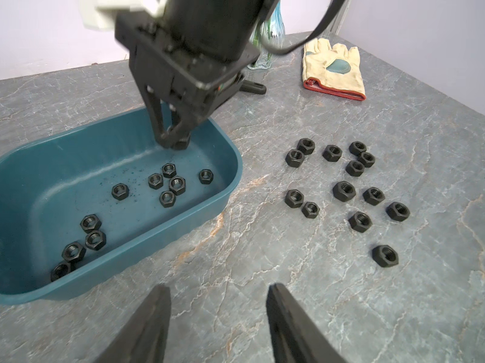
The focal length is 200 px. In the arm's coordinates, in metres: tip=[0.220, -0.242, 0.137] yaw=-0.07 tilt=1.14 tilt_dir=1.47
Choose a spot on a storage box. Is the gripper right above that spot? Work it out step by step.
Storage box: at (17, 189)
Spot straight below the gripper: (206, 323)
Error right in the picture: about -0.216 m
Error up in the picture: about 0.114 m
Picture right, in the arm's axes = (cos(yaw), sin(yaw)) = (cos(-0.07), sin(-0.07)) = (0.998, -0.070)
Picture up, in the arm's axes = (-sin(yaw), cos(yaw)) = (0.070, 0.998)
Move = error right * picture right + error up * picture up = -0.216 * (0.998, -0.070) + 0.114 * (0.070, 0.998) = (-0.208, 0.129) m
Target = tip + move = (0.220, -0.242) + (-0.208, 0.129) = (0.012, -0.113) m
Length of the move = sqrt((-0.208)^2 + 0.129^2) = 0.245 m
Lined up (within 0.02 m)? 0.245 >= 0.02, so no
